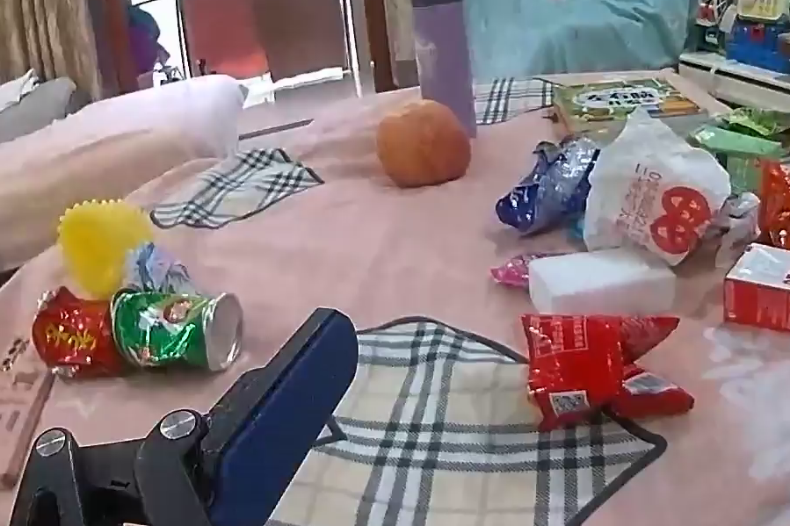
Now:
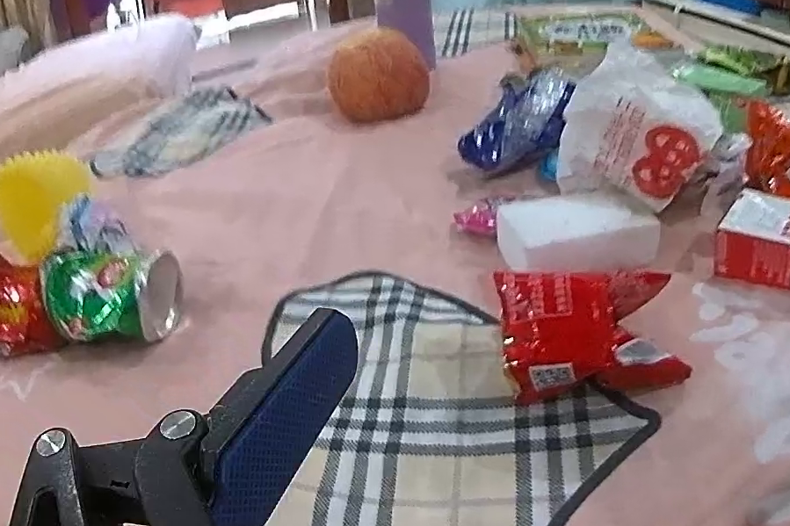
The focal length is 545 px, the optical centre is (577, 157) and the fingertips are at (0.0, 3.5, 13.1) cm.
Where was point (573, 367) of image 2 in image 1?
[587, 395]
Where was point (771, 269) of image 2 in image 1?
[775, 314]
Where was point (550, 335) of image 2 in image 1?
[568, 367]
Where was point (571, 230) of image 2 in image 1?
[594, 281]
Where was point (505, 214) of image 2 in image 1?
[536, 268]
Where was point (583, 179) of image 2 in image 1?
[607, 237]
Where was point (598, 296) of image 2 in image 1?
[612, 335]
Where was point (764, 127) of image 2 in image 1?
[776, 185]
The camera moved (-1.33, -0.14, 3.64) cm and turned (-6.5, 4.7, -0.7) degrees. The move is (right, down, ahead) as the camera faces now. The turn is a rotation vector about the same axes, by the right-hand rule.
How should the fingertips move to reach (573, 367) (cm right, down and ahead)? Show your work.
Same point in image 1: (587, 395)
Lens distortion: too large to triangulate
Depth ≈ 19.0 cm
Right of the camera ≈ -0.1 cm
Down from the camera ≈ 7.7 cm
From the fingertips = (right, down, depth) − fingertips = (-0.1, 7.7, 19.0) − (0.0, 3.5, 13.1) = (-0.1, 4.2, 5.9) cm
Would closing now pinch that exact spot? no
